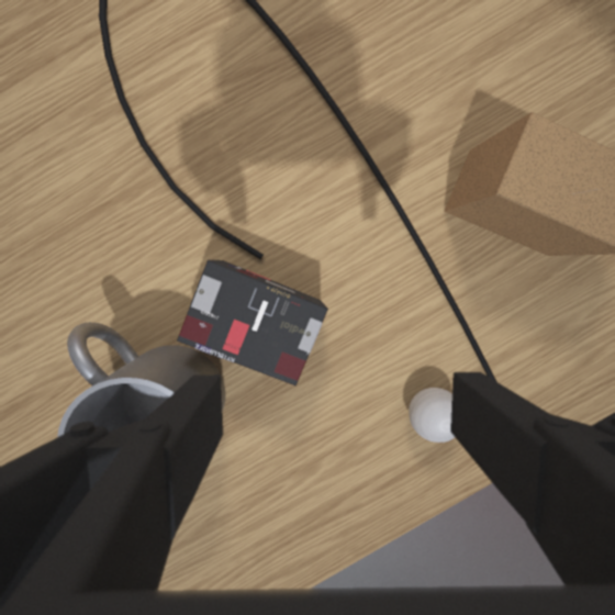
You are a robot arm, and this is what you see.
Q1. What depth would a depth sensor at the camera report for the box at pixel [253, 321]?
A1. about 22.6 cm

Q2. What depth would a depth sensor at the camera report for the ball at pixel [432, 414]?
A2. about 26.0 cm

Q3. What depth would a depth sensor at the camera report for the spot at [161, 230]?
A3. about 26.9 cm

